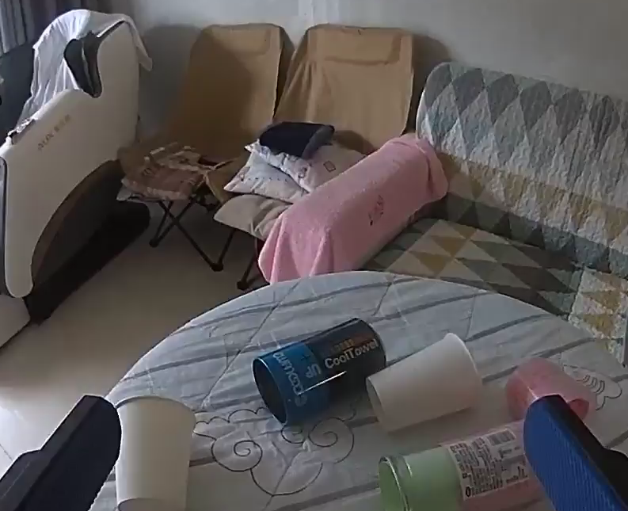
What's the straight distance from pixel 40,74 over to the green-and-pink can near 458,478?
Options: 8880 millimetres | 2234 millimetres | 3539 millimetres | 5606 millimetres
2234 millimetres
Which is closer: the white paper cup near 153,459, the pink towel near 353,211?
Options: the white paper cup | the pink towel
the white paper cup
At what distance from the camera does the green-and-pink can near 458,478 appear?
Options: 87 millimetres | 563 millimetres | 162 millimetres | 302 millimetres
302 millimetres
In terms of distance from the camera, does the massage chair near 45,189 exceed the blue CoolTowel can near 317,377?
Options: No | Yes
Yes
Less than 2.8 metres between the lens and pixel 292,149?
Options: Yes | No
Yes
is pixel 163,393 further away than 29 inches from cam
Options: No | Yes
No
